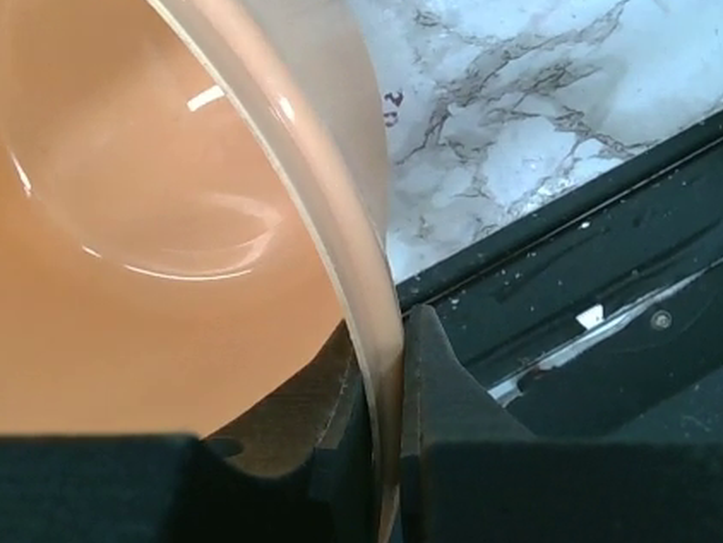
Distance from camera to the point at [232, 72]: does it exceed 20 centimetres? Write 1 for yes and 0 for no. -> 0
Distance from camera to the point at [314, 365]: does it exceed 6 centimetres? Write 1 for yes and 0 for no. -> 1
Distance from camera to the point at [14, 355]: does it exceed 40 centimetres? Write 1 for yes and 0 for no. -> 0
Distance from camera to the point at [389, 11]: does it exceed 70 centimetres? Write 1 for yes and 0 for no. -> 0
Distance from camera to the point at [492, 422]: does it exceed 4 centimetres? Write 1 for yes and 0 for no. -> 1
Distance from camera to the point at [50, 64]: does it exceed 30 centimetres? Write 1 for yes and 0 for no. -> 0
